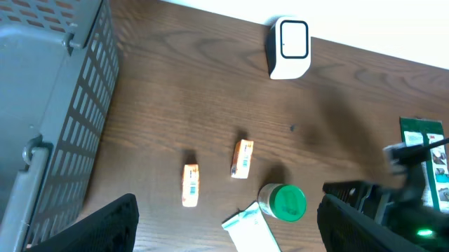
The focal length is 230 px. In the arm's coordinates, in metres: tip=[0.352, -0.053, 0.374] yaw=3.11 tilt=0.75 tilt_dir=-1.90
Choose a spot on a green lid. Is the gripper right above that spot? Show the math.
Green lid: pixel (287, 197)
Where the gripper would land: (174, 188)
Gap right in the picture ≈ 0.193 m
Gap up in the picture ≈ -0.012 m
Picture right, in the arm's axes = (cos(yaw), sin(yaw)) = (cos(3.11), sin(3.11)) = (-1.000, 0.032)
Picture up, in the arm's axes = (-sin(yaw), cos(yaw)) = (-0.032, -1.000)
Move = gap right × picture right + gap up × picture up = 0.193 × (-1.000, 0.032) + (-0.012) × (-0.032, -1.000) = (-0.193, 0.018) m
New position = tip + move = (0.352, -0.053) + (-0.193, 0.018) = (0.159, -0.035) m
Distance to move = √((-0.193)² + 0.018²) = 0.194 m
Lined up (within 0.02 m)? 0.194 ≥ 0.02, so no
